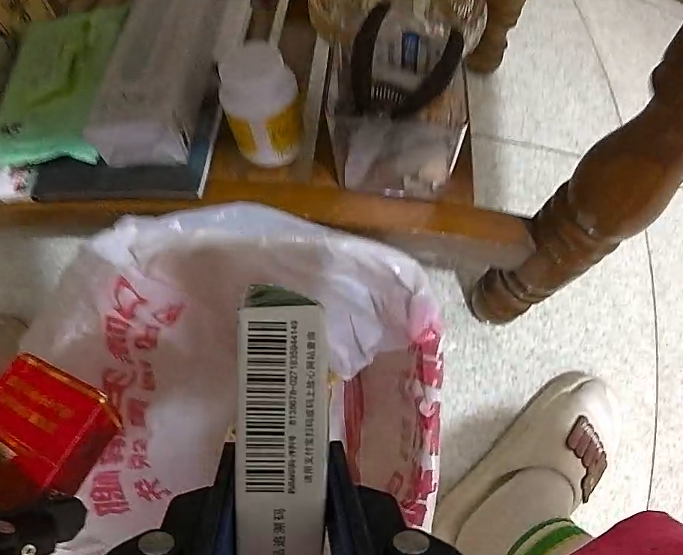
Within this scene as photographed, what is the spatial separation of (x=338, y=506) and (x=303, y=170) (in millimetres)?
264

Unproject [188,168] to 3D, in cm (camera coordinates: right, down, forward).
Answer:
(-10.4, -7.8, 30.3)

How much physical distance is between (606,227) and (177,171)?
279 mm

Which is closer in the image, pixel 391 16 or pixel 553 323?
pixel 391 16

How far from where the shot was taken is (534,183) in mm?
517

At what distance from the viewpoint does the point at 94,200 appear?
309mm

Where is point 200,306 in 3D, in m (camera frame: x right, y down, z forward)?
(-0.105, 0.020, 0.334)

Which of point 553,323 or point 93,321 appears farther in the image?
point 553,323

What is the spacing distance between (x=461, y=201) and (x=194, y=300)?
20.3 cm

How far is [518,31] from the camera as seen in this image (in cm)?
60.3

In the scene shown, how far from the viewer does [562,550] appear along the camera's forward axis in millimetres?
248

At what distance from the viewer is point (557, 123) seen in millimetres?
548

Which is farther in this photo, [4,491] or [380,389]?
[380,389]

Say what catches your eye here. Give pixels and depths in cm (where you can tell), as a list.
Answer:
- white carton (166, 67): 27.6 cm
- green pack (54, 82): 28.3 cm
- clear container (398, 120)
- white plastic bag (151, 344): 31.7 cm
- wooden shelf (256, 194)

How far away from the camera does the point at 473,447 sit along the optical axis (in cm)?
42.6

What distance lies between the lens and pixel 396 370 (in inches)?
11.17

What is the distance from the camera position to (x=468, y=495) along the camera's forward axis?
1.271 feet

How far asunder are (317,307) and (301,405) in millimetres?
22
